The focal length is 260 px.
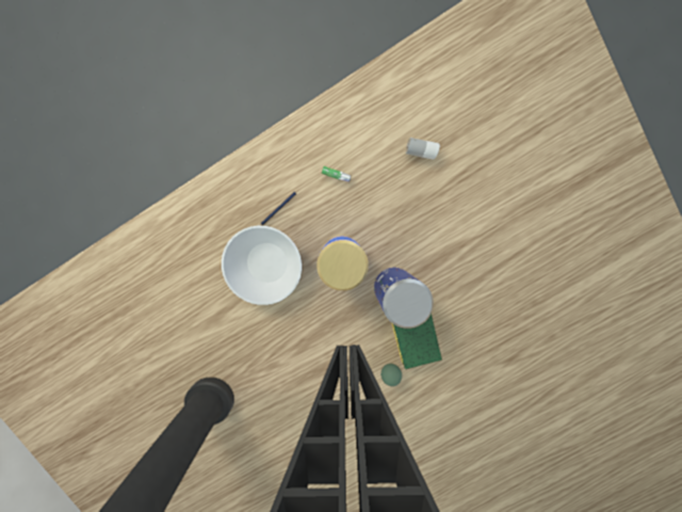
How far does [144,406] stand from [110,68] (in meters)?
1.44

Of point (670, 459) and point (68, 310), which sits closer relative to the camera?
point (68, 310)

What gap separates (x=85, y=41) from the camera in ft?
3.72

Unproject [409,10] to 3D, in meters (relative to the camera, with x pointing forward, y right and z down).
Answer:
(1.127, 0.299, -1.069)

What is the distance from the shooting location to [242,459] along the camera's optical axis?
52.6cm

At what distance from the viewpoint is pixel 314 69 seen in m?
1.16

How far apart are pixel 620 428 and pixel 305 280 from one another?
0.70m

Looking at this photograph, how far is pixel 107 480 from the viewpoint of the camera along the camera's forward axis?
531mm

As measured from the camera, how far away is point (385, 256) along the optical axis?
47.7cm

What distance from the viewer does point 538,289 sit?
48.6 centimetres

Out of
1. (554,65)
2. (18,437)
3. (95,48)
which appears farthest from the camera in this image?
(95,48)

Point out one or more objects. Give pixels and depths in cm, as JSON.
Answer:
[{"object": "battery", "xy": [336, 174], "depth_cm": 44.4}, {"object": "bowl", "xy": [261, 265], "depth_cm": 47.3}, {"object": "sponge", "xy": [418, 345], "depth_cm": 46.8}, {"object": "ball", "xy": [391, 374], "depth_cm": 46.6}, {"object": "can", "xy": [342, 264], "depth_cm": 36.7}]

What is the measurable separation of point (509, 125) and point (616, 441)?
66.3cm

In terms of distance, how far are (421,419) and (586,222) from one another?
0.48 metres

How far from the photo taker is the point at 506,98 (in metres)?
0.44

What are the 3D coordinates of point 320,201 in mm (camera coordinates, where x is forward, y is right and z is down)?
(464, -37, -98)

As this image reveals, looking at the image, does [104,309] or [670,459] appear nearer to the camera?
[104,309]

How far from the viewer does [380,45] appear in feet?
3.75
